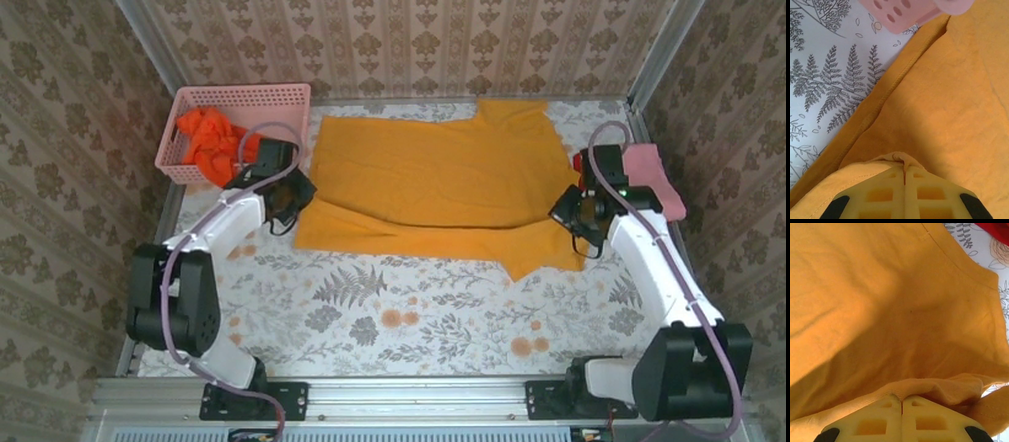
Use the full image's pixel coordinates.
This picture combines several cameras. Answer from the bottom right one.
> Straight-line distance, pixel (822, 421) to pixel (860, 329)? (in centimetres)
11.3
> If I drew a straight line from pixel (819, 401) to pixel (792, 263), how long would it be? (in centimetres)
18.7
> How far away from the viewer does pixel (860, 329) sit? (in centimetres)
24.6
> Given 10 centimetres, is pixel (822, 421) nearer the camera than that? Write 1 for yes and 0 for no.
0
> the depth at pixel (819, 401)? (in centimetres)
26.7
> If you measured from the camera, would pixel (806, 358) or pixel (863, 415) be closer?
pixel (863, 415)
> Find the distance between pixel (966, 231) and the camera. (in centimetres)
20.2
